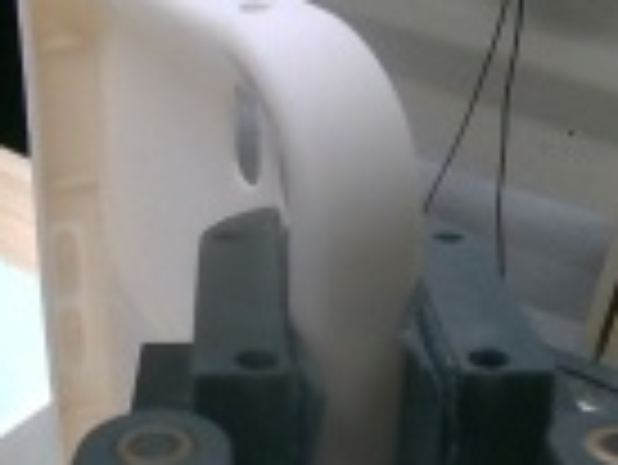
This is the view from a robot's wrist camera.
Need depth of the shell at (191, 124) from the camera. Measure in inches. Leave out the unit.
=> 5.1
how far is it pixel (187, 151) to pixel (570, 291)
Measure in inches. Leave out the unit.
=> 59.7
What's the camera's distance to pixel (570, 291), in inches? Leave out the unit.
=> 62.4
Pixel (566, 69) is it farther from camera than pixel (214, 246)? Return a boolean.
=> True
